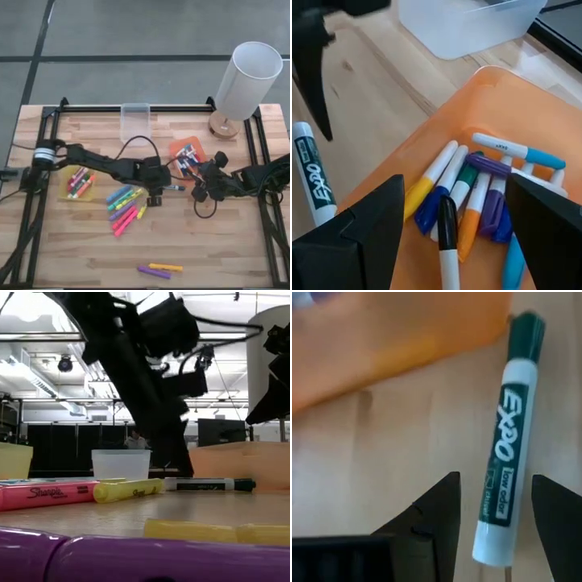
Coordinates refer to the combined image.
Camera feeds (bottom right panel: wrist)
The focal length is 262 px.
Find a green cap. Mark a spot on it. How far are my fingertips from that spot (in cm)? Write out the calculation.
Where the fingertips would meet: at (499, 485), depth ~ 11.0 cm
Green cap: at (525, 339), depth ~ 12.8 cm
Forward = object depth - fingertip depth = 12.8 - 11.0 = 1.8 cm
Right of the fingertips ~ 1.5 cm
Down from the fingertips ~ -6.9 cm
Straight-line distance = sqrt(forward**2 + right**2 + down**2) = sqrt(1.8**2 + 1.5**2 + (-6.9)**2) = 7.3 cm
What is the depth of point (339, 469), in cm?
14.5
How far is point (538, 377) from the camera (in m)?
0.138
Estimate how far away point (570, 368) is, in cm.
13.7
